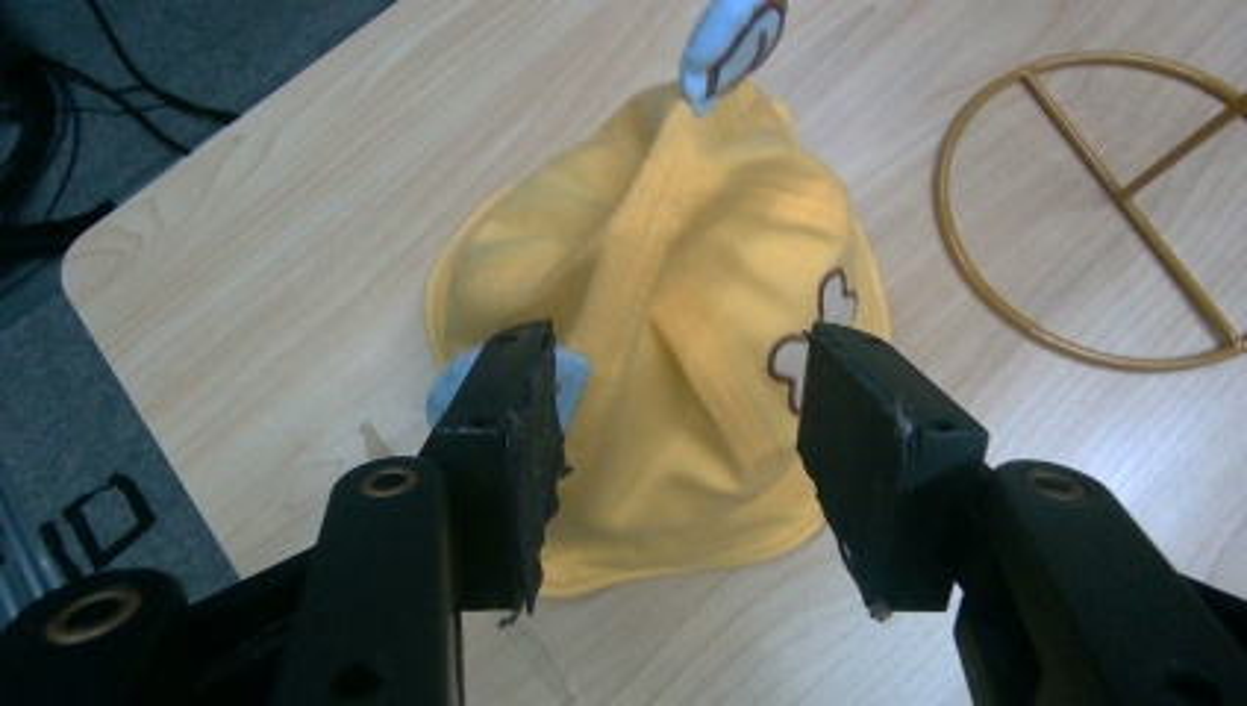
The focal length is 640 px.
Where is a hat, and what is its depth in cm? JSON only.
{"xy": [692, 295], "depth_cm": 18.6}
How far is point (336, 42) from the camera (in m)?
1.155
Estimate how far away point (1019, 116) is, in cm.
30.7
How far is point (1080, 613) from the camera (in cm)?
5.2
